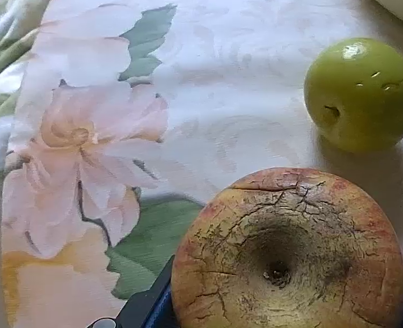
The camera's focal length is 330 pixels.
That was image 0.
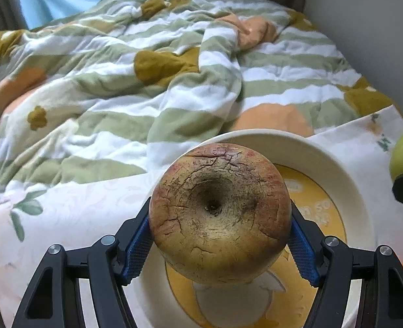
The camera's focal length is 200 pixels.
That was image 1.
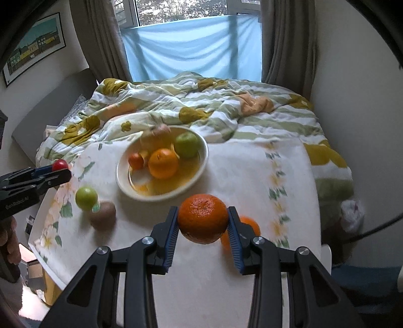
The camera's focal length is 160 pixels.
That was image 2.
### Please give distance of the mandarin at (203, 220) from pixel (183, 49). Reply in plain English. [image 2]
The real-world distance between the mandarin at (203, 220) and pixel (183, 49) is approximately 1541 mm.

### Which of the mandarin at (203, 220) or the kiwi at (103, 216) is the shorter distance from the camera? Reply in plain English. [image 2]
Of the mandarin at (203, 220) and the kiwi at (103, 216), the camera is closer to the mandarin.

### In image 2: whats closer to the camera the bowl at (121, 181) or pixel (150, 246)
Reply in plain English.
Weighing the bowl at (121, 181) against pixel (150, 246) for camera distance, the nearer is pixel (150, 246).

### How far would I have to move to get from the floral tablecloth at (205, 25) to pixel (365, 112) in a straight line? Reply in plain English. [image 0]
Measured point to point, the floral tablecloth at (205, 25) and pixel (365, 112) are 123 mm apart.

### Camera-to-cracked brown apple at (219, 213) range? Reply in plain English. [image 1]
In camera coordinates, the cracked brown apple at (219, 213) has a depth of 79 mm.

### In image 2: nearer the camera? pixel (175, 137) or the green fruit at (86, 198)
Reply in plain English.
Of the two, pixel (175, 137) and the green fruit at (86, 198), the one nearest the camera is the green fruit at (86, 198).

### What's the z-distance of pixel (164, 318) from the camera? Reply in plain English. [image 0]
In camera coordinates, pixel (164, 318) has a depth of 88 mm.

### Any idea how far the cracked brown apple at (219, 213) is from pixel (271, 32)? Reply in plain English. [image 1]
The distance separating the cracked brown apple at (219, 213) and pixel (271, 32) is roughly 737 mm.

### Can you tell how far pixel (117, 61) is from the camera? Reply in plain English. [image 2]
From where the picture was taken, pixel (117, 61) is about 1033 mm away.

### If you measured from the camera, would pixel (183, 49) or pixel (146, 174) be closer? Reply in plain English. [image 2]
In the depth comparison of pixel (183, 49) and pixel (146, 174), the closer one is pixel (146, 174).

